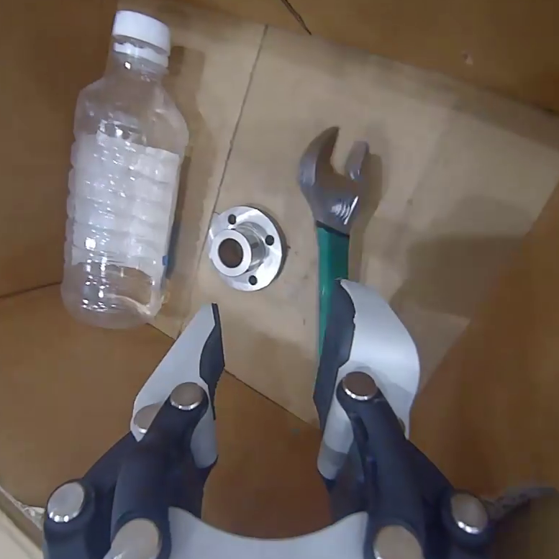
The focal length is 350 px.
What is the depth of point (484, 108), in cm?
15.4
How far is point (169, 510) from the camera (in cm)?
6.5
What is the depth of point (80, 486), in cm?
7.0
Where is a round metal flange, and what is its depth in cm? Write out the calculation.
Position in the image: (248, 247)
Edge pixels: (230, 209), (263, 288)
Size in pixels = √((263 − 230)² + (288 − 209)²) = 86 px
Physical size ≈ 5.6 cm
Depth = focal length × physical size ÷ size in pixels = 350 × 5.6 ÷ 86 = 22.8 cm
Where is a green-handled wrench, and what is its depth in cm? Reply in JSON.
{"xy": [332, 232], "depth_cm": 17.9}
